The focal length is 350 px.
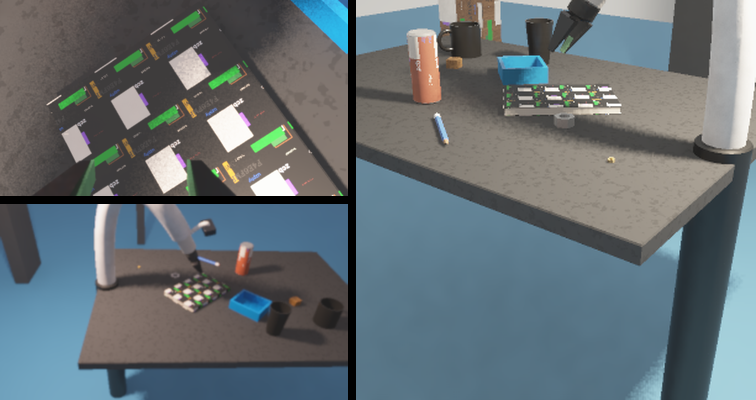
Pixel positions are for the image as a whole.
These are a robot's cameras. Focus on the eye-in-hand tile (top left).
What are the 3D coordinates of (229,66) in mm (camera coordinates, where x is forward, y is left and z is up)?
(258, -41, 23)

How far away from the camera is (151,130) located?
0.853ft

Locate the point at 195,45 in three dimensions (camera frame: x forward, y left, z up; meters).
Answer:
(0.267, -0.017, 0.040)

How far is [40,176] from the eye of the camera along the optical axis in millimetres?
287

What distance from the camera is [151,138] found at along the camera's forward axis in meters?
0.259

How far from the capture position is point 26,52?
0.314 meters

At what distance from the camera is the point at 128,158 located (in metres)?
0.260

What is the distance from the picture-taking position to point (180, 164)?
0.251 metres

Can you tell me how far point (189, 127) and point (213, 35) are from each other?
73mm

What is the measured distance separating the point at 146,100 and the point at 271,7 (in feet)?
0.405

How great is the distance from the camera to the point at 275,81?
0.265 m

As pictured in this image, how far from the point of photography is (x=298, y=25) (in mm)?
270

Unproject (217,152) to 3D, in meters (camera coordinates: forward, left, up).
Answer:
(0.247, -0.031, -0.038)

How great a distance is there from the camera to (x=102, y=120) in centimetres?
27.0
